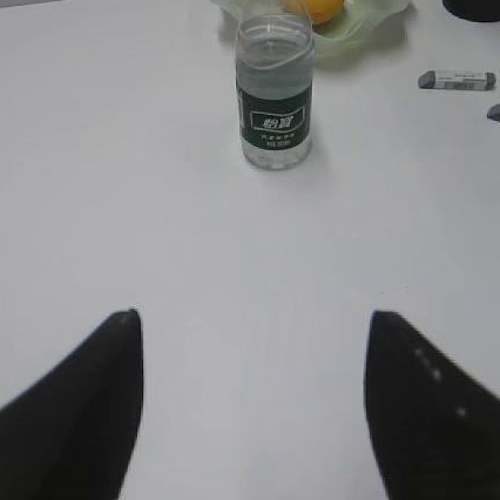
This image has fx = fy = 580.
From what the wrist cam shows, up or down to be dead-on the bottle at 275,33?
up
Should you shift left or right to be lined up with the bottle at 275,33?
right
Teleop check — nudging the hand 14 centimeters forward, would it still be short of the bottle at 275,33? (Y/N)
Y
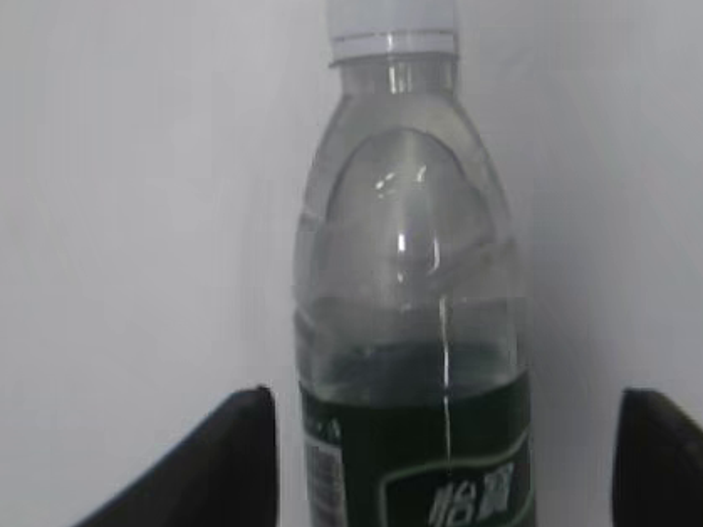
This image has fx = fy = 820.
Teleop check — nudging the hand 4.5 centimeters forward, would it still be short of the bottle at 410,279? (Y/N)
Y
